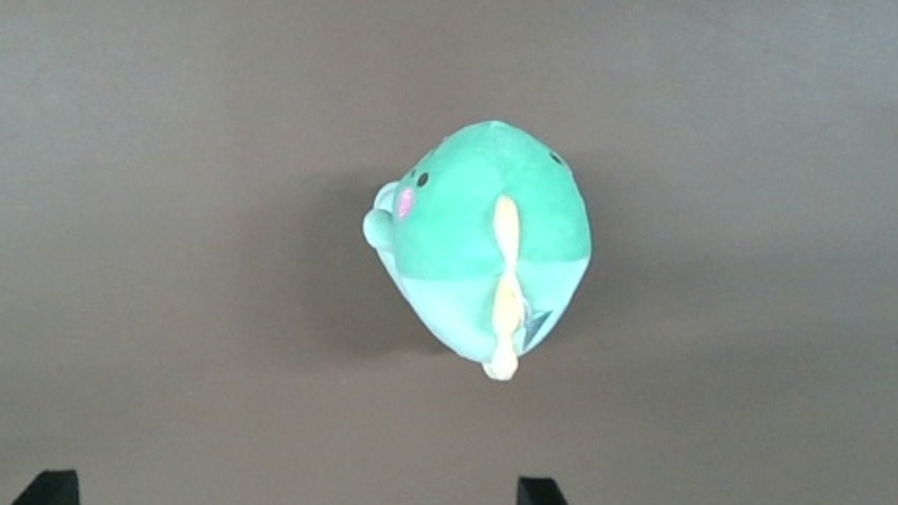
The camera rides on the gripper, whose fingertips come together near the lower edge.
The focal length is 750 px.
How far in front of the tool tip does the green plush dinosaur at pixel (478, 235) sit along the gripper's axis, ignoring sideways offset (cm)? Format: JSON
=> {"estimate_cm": 20.4}
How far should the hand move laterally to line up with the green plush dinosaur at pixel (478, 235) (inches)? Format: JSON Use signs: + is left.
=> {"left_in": -2.9}
